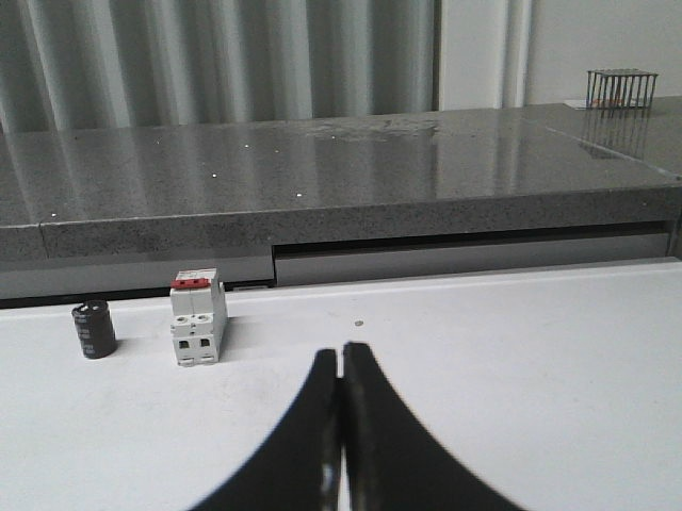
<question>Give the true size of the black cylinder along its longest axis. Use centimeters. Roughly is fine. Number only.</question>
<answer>5</answer>
